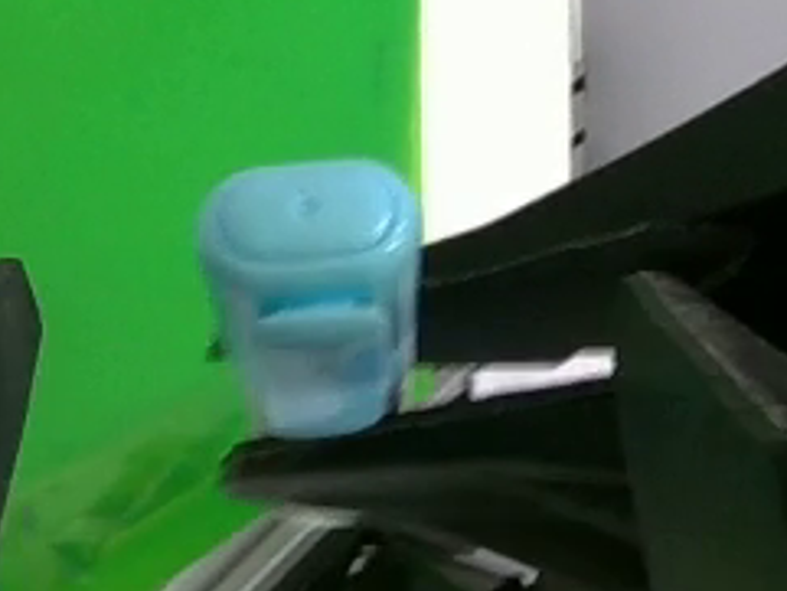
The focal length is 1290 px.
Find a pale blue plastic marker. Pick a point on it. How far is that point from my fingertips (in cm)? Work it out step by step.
Where the fingertips would meet: at (317, 297), depth ~ 14.9 cm
Pale blue plastic marker: at (311, 239), depth ~ 13.5 cm
Forward = object depth - fingertip depth = 13.5 - 14.9 = -1.4 cm
Right of the fingertips ~ 0.0 cm
Down from the fingertips ~ -0.8 cm
Total distance = sqrt(forward**2 + right**2 + down**2) = sqrt((-1.4)**2 + 0.0**2 + (-0.8)**2) = 1.6 cm
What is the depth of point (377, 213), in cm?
13.7
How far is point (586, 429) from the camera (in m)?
0.160
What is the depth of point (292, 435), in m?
0.173
